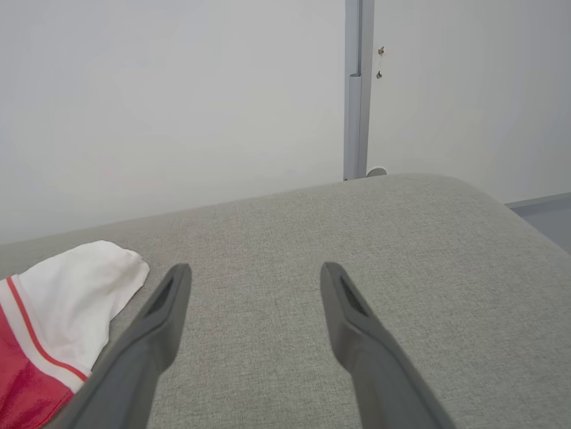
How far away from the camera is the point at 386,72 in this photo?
60.2cm

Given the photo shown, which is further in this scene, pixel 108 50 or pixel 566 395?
pixel 108 50

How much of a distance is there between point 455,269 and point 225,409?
218 mm

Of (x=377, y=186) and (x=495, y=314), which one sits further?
(x=377, y=186)

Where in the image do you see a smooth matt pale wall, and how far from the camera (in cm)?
(93, 81), 45.7 cm

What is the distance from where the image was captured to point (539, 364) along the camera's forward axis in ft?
0.72

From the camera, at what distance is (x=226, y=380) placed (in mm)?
219

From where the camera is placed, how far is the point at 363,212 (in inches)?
14.78

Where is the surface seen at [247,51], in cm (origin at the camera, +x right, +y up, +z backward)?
(-5.8, 24.8, -48.7)

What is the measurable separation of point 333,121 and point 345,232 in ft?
0.95

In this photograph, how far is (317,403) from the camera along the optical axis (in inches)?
8.04

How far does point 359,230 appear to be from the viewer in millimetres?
346

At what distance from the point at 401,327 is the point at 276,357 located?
94 millimetres

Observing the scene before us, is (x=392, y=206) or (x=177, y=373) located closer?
(x=177, y=373)

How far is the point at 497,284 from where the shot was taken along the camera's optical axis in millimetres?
274

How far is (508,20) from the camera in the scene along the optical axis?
598 mm

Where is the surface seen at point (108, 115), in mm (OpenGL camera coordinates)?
(-281, 157, -485)

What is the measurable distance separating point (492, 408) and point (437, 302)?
80mm
